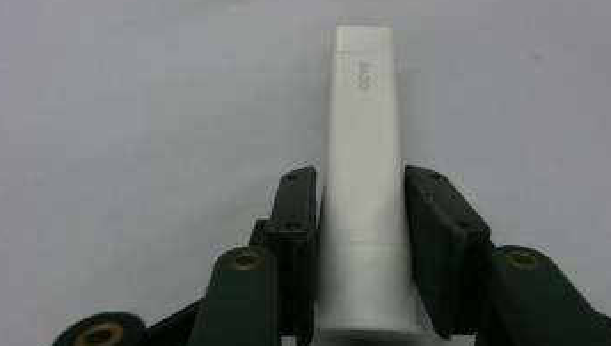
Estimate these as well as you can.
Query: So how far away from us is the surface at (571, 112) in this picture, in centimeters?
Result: 12.0cm
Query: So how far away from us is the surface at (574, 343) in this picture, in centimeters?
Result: 4.7cm
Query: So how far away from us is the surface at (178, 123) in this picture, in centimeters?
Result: 13.2cm
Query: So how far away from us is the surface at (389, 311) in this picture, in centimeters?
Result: 6.8cm
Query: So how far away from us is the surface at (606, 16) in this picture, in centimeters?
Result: 13.6cm
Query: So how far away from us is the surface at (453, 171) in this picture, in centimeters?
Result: 11.6cm
